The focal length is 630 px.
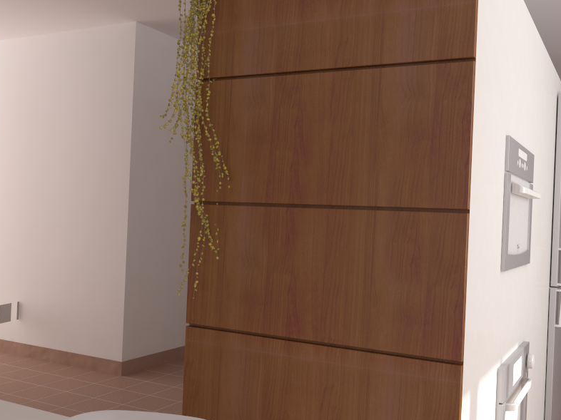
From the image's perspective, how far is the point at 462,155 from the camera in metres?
1.65

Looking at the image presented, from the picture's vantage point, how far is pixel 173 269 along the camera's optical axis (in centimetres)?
495

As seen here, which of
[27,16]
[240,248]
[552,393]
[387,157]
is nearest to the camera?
[387,157]

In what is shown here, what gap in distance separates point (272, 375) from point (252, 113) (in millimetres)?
808

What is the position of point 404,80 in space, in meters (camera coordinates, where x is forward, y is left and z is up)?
(1.74, -0.34, 0.36)

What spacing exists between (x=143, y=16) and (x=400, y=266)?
3.30m

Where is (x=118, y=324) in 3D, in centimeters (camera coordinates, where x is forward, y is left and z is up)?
(450, 114, -81)

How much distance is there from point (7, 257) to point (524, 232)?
13.4 ft

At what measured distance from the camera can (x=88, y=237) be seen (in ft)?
15.3

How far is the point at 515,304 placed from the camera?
7.84 ft

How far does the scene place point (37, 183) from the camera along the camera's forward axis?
4.95 metres

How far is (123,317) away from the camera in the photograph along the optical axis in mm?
4485

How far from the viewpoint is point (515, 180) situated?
2.24 meters

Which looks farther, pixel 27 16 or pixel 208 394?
pixel 27 16

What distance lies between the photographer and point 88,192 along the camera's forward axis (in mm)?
4683

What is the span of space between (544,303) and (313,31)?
2117 millimetres

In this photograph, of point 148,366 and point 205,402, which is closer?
point 205,402

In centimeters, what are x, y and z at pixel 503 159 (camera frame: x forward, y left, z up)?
(206, -73, 17)

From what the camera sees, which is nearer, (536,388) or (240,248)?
(240,248)

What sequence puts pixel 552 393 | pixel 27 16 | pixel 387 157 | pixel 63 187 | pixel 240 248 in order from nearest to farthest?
pixel 387 157, pixel 240 248, pixel 552 393, pixel 27 16, pixel 63 187

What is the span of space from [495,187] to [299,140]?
2.09 feet

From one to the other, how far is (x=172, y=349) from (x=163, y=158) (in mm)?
1480

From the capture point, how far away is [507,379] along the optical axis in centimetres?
213
